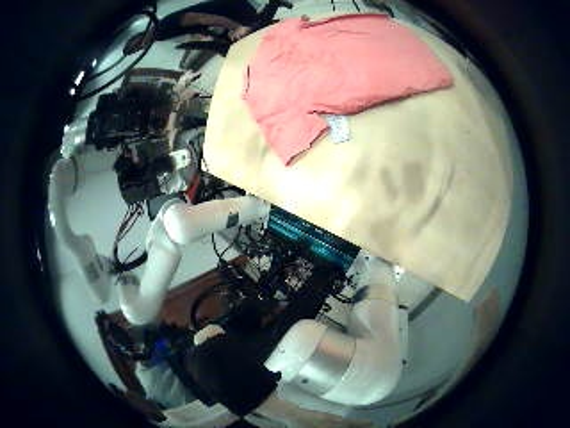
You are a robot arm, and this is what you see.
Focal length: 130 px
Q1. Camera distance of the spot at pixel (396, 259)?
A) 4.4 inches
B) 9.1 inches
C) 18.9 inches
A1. B

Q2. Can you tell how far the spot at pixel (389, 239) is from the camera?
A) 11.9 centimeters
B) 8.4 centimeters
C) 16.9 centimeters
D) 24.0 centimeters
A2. D

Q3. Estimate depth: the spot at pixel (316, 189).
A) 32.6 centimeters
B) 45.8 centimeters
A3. A

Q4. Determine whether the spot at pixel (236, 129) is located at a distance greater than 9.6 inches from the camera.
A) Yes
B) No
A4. A

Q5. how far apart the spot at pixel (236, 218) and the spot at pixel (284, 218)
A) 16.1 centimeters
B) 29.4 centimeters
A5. A

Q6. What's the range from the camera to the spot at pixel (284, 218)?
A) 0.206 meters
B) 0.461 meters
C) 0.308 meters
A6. B

